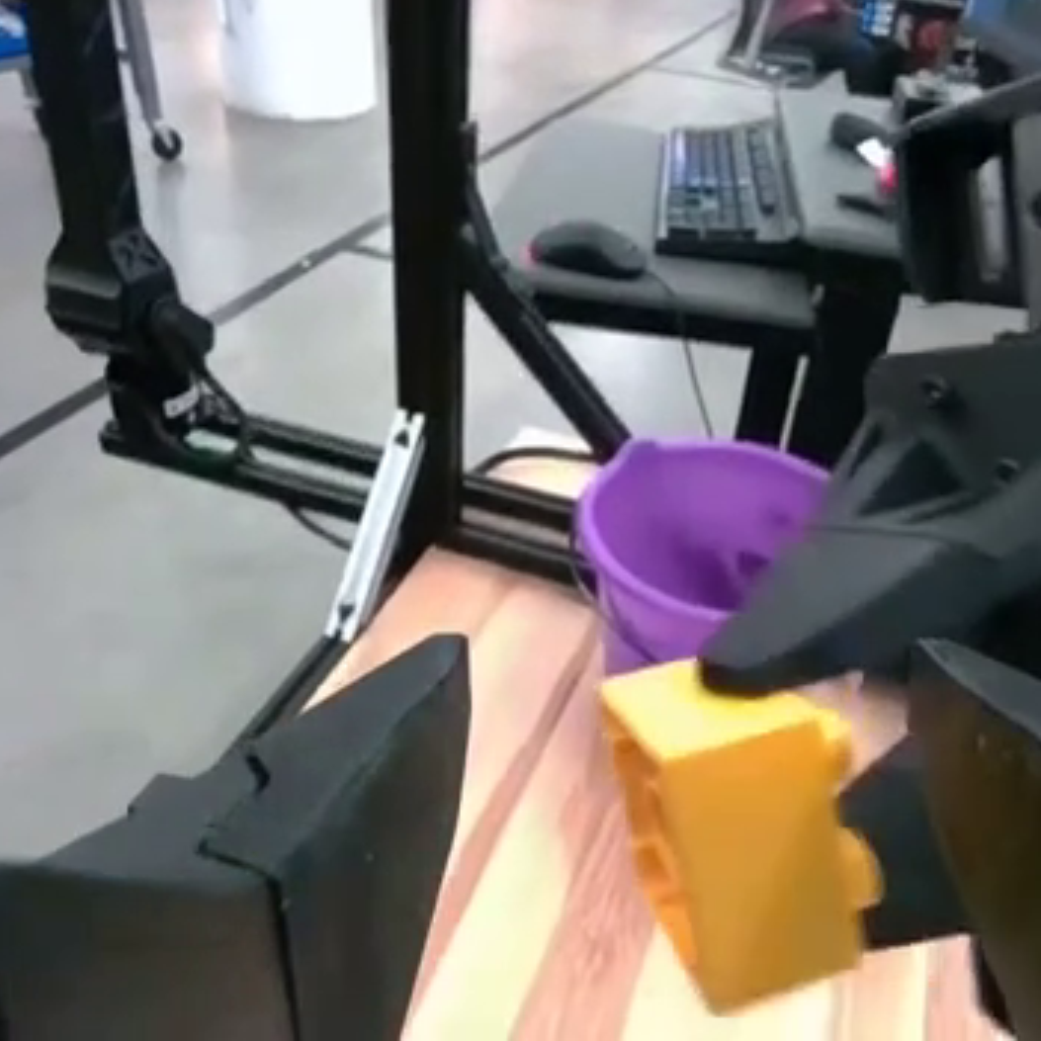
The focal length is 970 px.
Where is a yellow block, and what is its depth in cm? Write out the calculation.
Position in the image: (757, 873)
Endpoints: (635, 851), (835, 808)
Size in pixels = √((835 − 635)² + (851 − 808)²) = 205 px
Real size ≈ 2.5 cm
Distance = focal length × real size / size in pixels = 970 × 2.5 / 205 = 11.8 cm
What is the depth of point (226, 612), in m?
1.793
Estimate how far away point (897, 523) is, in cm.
14.1
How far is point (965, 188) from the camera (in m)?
0.177
